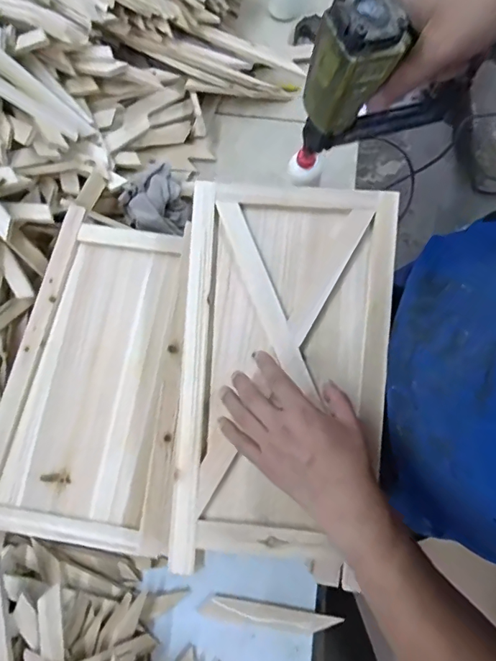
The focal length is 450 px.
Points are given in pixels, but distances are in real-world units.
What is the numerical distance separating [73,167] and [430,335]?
588mm

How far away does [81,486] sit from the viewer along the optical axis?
0.588m

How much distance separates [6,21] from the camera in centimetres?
68.3

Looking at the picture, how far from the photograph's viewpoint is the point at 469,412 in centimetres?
32.9

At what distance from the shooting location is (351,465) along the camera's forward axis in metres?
0.399

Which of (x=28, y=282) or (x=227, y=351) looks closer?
(x=227, y=351)

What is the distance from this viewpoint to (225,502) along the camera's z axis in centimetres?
49.2

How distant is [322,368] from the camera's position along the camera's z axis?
510 mm

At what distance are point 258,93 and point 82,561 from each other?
0.808 metres

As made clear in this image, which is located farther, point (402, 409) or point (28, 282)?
point (28, 282)

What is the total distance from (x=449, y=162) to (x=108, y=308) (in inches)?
52.38

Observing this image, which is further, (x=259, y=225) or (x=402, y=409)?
(x=259, y=225)

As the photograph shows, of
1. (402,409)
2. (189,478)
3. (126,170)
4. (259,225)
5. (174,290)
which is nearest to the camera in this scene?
(402,409)

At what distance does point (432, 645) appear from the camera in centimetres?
34.2

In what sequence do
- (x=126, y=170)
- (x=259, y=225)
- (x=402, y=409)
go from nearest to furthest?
(x=402, y=409)
(x=259, y=225)
(x=126, y=170)

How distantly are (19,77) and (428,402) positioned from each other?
720 mm

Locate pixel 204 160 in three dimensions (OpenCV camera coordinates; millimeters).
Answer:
(-77, -302, 798)

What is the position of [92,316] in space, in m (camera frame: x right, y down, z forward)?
(-0.231, -0.021, 0.667)

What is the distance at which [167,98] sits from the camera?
79.0cm

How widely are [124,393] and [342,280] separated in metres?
0.320

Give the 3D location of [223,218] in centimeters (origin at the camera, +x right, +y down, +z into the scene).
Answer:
(-3.1, -14.0, 55.9)

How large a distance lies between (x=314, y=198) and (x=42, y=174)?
1.408 ft

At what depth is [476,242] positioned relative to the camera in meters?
0.450
